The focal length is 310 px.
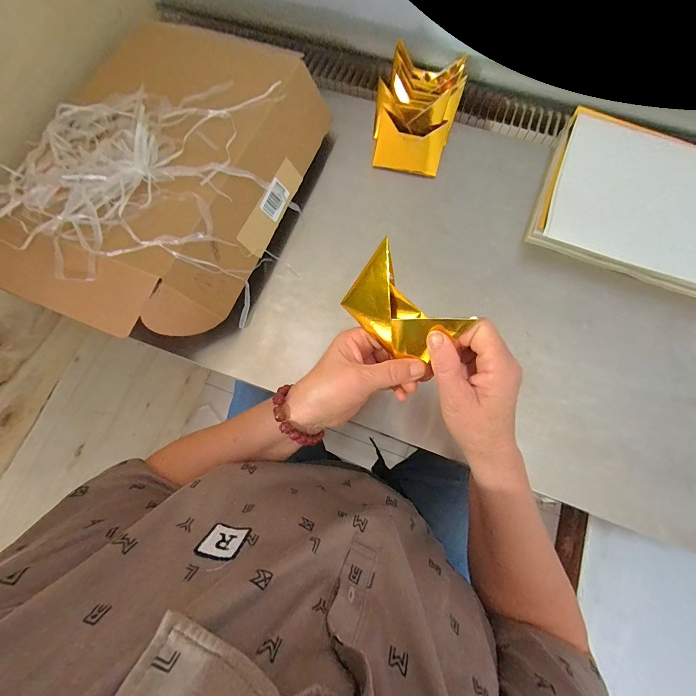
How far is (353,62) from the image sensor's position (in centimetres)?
52.7

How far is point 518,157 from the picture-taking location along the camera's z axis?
0.485m

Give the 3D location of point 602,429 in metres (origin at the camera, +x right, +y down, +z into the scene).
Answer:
(0.295, 0.094, 0.363)

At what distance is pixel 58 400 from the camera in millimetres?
587

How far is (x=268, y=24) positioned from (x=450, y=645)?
2.722ft

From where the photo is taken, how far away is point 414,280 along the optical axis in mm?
425

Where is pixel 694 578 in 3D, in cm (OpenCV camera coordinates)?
(71.5, 47.6, 64.6)

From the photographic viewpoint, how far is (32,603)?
152 millimetres

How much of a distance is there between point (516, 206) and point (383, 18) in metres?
0.361

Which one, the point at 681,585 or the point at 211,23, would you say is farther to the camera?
the point at 681,585

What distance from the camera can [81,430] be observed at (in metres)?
0.661

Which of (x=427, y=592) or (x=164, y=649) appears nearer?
(x=164, y=649)

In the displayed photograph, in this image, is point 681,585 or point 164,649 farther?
point 681,585

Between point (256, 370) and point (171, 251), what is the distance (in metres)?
0.161

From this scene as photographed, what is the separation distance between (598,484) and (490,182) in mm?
419

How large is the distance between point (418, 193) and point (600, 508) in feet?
1.482

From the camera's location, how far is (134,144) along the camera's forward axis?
1.144 ft

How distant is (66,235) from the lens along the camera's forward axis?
336 mm

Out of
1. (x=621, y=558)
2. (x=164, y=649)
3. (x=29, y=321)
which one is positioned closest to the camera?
(x=164, y=649)

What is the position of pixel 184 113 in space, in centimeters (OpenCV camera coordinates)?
(-19.8, -28.4, 37.9)

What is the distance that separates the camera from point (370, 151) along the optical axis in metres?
0.487

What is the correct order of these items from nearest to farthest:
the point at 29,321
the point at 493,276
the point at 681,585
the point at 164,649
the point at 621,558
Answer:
the point at 164,649, the point at 493,276, the point at 29,321, the point at 681,585, the point at 621,558

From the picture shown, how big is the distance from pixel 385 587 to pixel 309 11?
76.3cm
